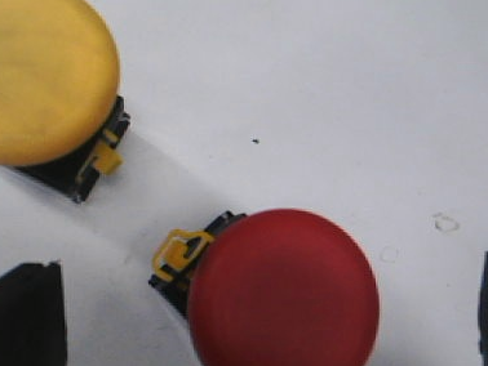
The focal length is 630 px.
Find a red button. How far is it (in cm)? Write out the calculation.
Location: (284, 307)
Edge pixels: (189, 310), (378, 310)
Apparent size = 378 - 189 = 189 px
Real size: about 3.8 cm
Distance from the camera = focal length * real size / apparent size = 630 * 3.8 / 189 = 12.7 cm
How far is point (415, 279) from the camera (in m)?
0.211
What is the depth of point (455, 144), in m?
0.224
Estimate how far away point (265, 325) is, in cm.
12.2
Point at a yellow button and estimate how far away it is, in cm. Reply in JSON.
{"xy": [14, 59], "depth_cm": 12.2}
